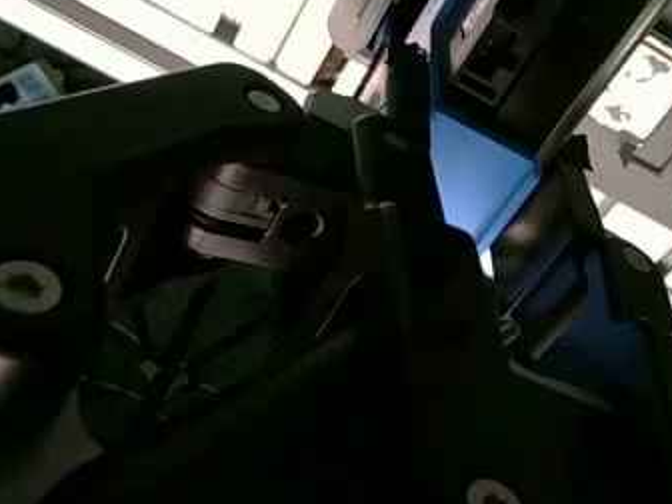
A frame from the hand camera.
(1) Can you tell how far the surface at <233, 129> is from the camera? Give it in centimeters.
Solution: 10.1 centimeters
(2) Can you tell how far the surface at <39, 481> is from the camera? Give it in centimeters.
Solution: 6.9 centimeters
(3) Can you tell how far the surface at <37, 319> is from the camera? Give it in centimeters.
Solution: 6.8 centimeters
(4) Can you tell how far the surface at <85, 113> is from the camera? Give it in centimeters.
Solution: 9.2 centimeters
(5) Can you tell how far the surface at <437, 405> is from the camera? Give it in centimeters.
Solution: 7.2 centimeters
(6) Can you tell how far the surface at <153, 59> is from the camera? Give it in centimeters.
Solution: 30.3 centimeters
